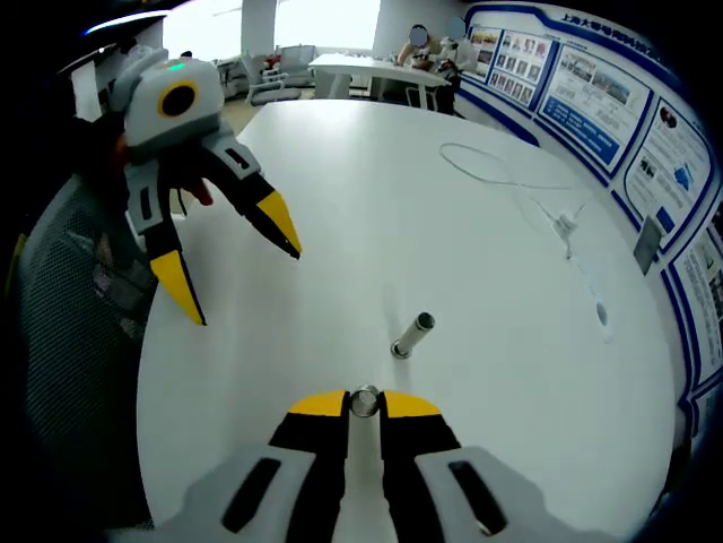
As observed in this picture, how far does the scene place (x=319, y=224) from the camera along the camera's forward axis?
245mm

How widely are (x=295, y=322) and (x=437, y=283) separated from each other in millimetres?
135

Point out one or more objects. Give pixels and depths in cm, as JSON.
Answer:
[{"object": "pin", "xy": [411, 336], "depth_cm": 14.5}, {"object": "spring", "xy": [364, 401], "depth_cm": 11.8}]

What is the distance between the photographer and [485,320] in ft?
0.673

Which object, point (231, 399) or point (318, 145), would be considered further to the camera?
point (318, 145)

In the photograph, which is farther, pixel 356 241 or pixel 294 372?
pixel 356 241

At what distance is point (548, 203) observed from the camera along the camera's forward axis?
37.8 centimetres

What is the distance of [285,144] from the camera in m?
0.344

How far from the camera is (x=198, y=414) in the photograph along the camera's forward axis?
126mm

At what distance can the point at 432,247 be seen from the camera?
9.73 inches

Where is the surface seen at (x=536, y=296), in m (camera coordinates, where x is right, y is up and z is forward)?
(0.202, -0.023, 0.231)

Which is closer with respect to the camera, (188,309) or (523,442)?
(188,309)

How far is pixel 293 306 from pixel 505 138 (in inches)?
31.54

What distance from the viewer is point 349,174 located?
305mm

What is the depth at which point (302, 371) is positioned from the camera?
0.162 m

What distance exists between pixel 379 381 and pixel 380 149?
0.351m

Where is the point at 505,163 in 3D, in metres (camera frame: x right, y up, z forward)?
(0.324, 0.264, 0.438)

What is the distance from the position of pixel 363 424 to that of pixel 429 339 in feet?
0.286
